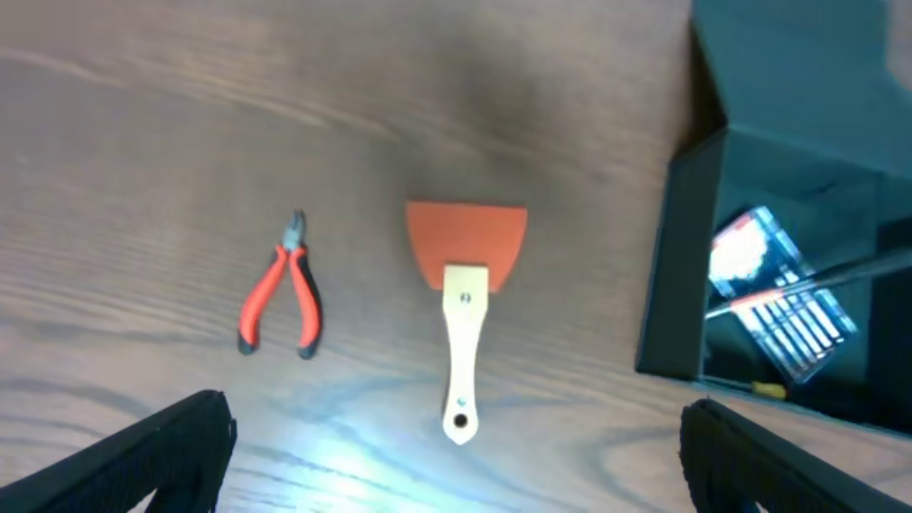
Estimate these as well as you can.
The gap from the gripper tips to the scraper near (462, 307) is around 24.9 cm.
